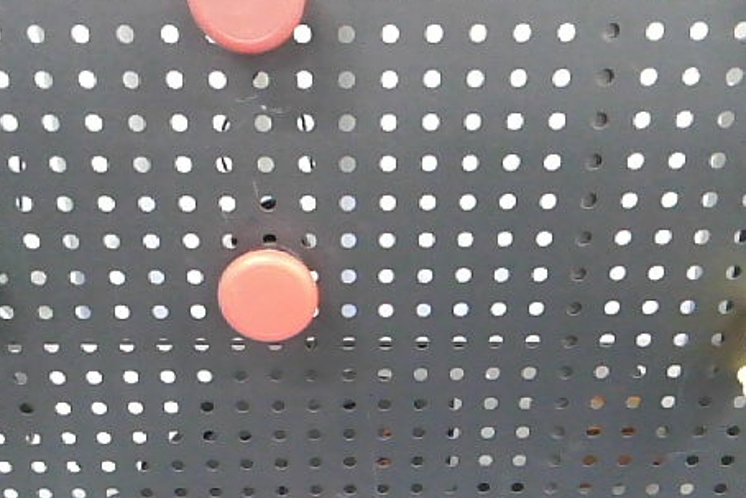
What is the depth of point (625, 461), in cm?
37.6
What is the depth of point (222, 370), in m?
0.35
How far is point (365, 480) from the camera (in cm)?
37.9
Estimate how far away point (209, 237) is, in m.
0.32
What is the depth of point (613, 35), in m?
0.29
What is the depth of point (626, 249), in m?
0.33
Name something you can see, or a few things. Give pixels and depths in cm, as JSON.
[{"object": "black perforated pegboard panel", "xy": [253, 329], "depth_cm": 31.7}]
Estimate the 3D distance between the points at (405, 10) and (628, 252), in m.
0.13
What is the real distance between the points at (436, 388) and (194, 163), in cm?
14.0
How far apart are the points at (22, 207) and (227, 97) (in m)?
0.10
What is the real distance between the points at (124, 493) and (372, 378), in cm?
13.1
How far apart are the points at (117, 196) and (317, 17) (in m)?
0.10
